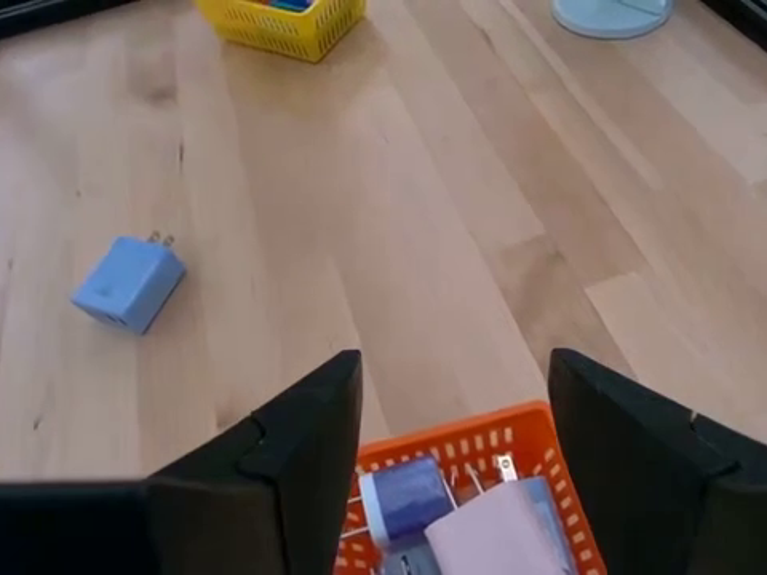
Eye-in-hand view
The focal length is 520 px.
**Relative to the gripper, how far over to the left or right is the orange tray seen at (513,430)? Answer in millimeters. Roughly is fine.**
right 35

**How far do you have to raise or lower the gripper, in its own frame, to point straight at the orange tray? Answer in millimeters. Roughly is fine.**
down 89

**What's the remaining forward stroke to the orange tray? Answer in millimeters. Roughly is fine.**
101

